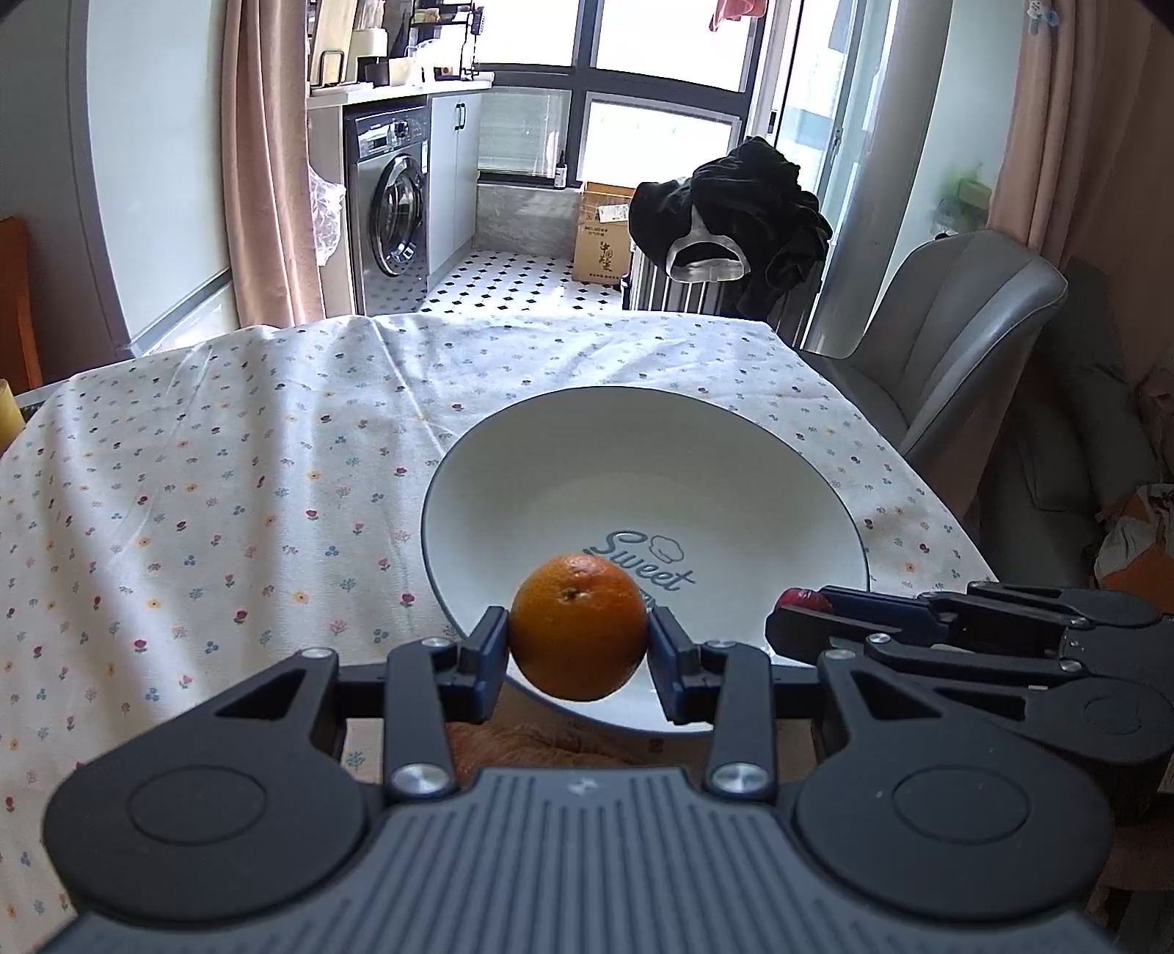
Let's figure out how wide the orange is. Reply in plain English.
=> Approximately 1.4 inches.
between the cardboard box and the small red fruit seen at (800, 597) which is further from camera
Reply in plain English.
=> My answer is the cardboard box.
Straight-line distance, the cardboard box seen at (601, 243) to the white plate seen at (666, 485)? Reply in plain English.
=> It comes to 87.3 inches.
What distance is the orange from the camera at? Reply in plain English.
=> 5.1 inches.
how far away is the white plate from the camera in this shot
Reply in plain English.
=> Depth: 11.9 inches.
